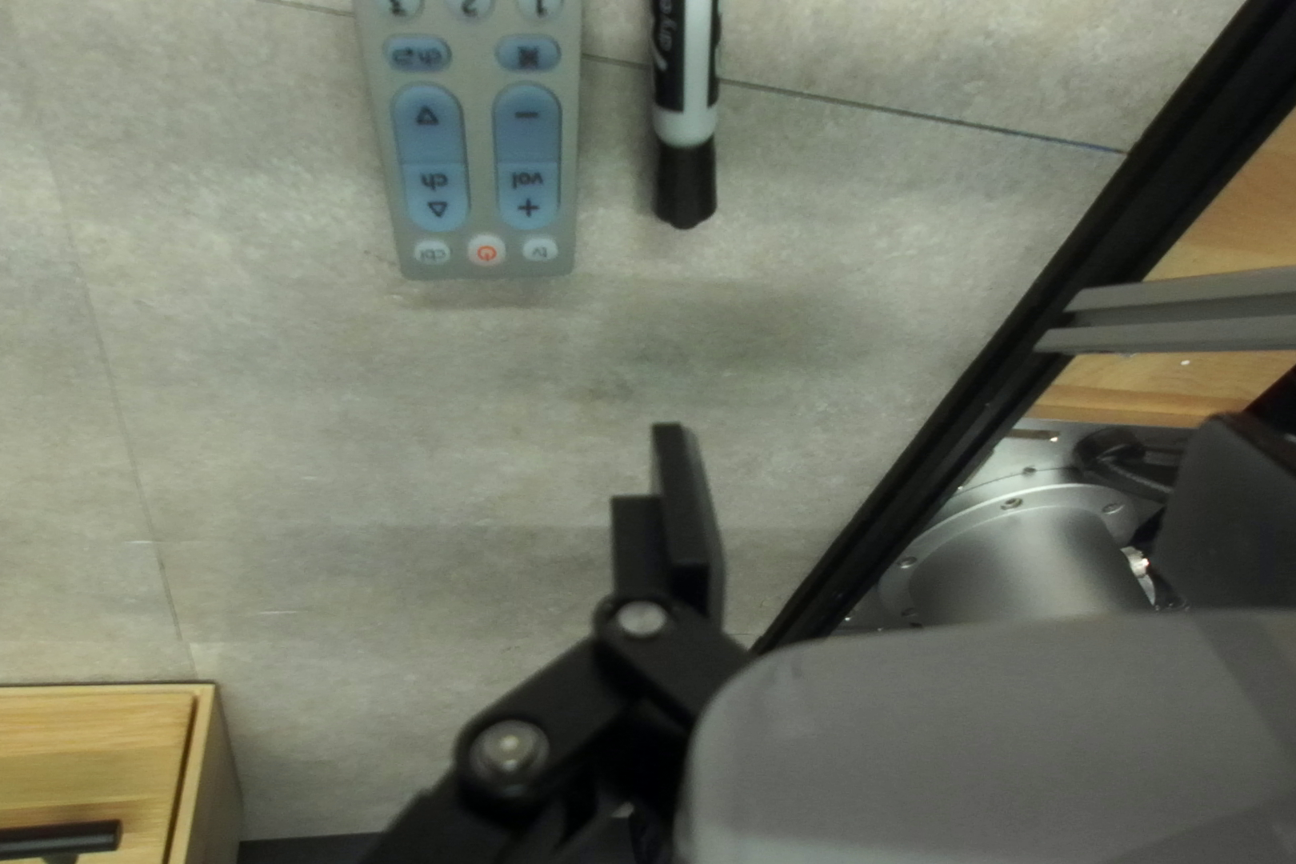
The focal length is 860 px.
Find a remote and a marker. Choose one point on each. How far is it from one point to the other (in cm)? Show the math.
Remote: at (472, 61), depth ~ 18.6 cm
Marker: at (674, 91), depth ~ 20.5 cm
Gap across the image ~ 4.5 cm
Depth gap = 20.5 - 18.6 = 1.9 cm
Straight-line distance = sqrt(gap across the image**2 + depth gap**2) = sqrt(4.5**2 + 1.9**2) = 4.9 cm
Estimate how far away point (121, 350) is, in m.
0.265
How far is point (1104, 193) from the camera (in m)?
0.261
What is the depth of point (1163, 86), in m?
0.238
